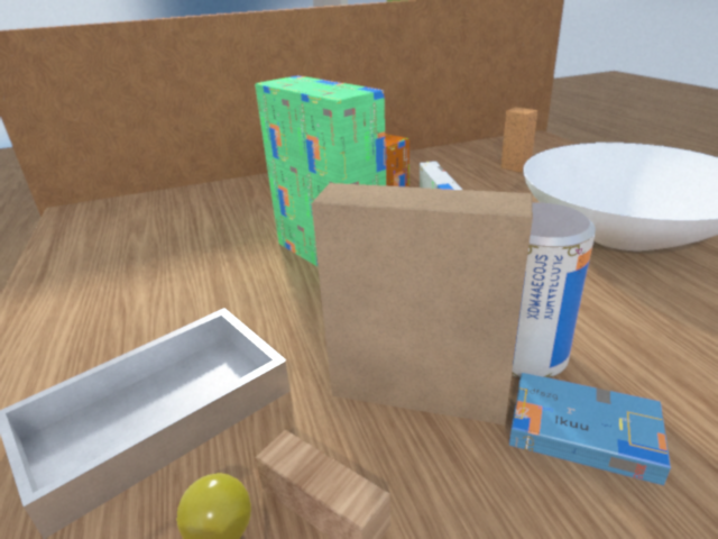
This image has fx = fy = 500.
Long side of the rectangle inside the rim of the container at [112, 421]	16 cm
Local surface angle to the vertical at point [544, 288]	0°
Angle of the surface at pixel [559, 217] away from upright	90°
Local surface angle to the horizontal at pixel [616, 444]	0°
